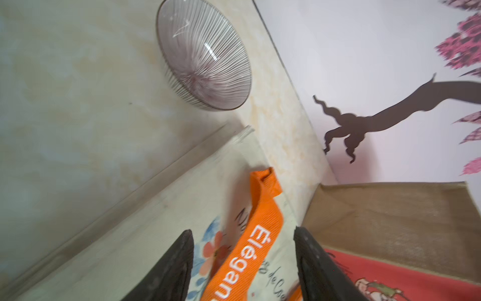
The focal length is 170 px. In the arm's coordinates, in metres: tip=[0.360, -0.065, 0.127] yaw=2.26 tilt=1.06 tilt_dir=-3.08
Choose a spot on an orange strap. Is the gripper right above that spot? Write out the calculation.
Orange strap: pixel (229, 284)
Where the gripper would land: (242, 239)
Error right in the picture ≈ 0.060 m, after correcting for the viewing angle (in raw pixels, the point is left of the landing spot)
Error up in the picture ≈ -0.055 m
Picture right, in the arm's axes = (cos(yaw), sin(yaw)) = (cos(2.26), sin(2.26)) = (-0.636, 0.772)
Picture up, in the arm's axes = (-sin(yaw), cos(yaw)) = (-0.772, -0.636)
Move = error right · picture right + error up · picture up = 0.060 · (-0.636, 0.772) + (-0.055) · (-0.772, -0.636) = (0.004, 0.081) m
Goal = tip + move = (0.360, -0.065) + (0.004, 0.081) = (0.364, 0.016) m
Distance to move = √(0.004² + 0.081²) = 0.081 m
Lined up (within 0.02 m)? 0.081 ≥ 0.02, so no
